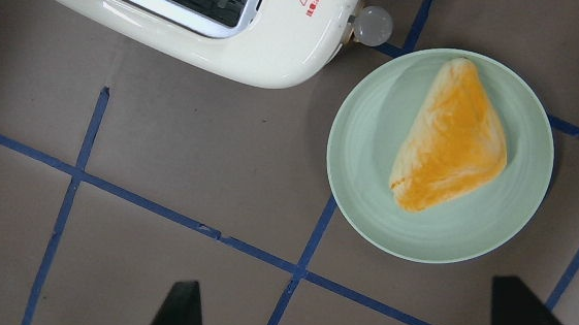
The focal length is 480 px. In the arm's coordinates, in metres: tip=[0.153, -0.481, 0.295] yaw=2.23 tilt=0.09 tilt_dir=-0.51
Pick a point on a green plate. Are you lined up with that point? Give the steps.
Green plate: at (464, 228)
Going straight down, the gripper lands at: (347, 139)
Gap right in the image ≈ 0.109 m
Gap up in the image ≈ -0.087 m
Image right, in the arm's axes = (cos(yaw), sin(yaw)) = (cos(2.23), sin(2.23)) = (-0.612, 0.790)
Image up, in the arm's axes = (-sin(yaw), cos(yaw)) = (-0.790, -0.612)
Move = gap right · image right + gap up · image up = 0.109 · (-0.612, 0.790) + (-0.087) · (-0.790, -0.612) = (0.002, 0.139) m
Target = tip + move = (0.153, -0.481) + (0.002, 0.139) = (0.155, -0.342) m
Length of the move = √(0.002² + 0.139²) = 0.139 m
Lined up (within 0.02 m)? 0.139 ≥ 0.02, so no
